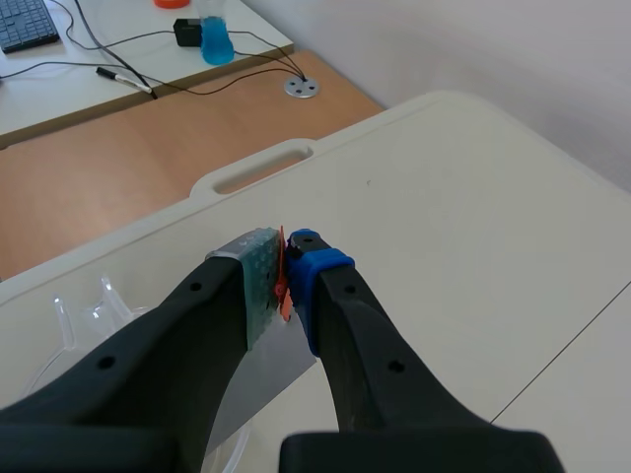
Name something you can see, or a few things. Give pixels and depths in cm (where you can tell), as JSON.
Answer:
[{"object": "floor socket", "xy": [301, 88], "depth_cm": 79.2}, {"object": "plate", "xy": [91, 343]}]

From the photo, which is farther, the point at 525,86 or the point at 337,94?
the point at 337,94

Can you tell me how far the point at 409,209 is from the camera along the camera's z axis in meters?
0.335

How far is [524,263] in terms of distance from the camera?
30.8cm

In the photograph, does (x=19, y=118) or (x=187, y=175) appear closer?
(x=187, y=175)

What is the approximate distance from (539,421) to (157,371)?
0.835 ft

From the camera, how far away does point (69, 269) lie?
0.281 metres

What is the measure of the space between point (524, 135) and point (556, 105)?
160mm

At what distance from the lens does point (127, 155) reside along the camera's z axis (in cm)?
65.3

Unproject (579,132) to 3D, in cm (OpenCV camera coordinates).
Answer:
(33.8, -13.3, 50.0)

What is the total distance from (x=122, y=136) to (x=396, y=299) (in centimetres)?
60.9

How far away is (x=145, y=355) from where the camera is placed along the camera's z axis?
0.214 feet

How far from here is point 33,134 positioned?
680 mm

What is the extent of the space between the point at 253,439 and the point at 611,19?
1.775ft

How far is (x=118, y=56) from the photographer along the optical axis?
0.808 m

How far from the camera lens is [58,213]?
57.5 cm

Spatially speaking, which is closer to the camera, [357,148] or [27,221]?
[357,148]

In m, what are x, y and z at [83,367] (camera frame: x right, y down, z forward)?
(-0.039, 0.022, 0.062)
